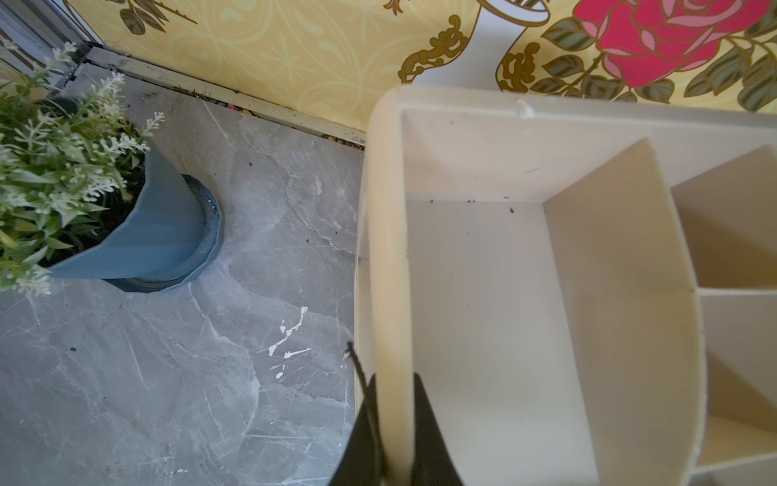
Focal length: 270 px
In end-effector terms, how much left/right and up/down until the tool tip points at the potted plant at (x=103, y=213)?

left by 20.6cm / up by 1.3cm

Compute the distance along the gripper's forward axis from the finger tips to the potted plant at (x=103, y=213).

11.8cm

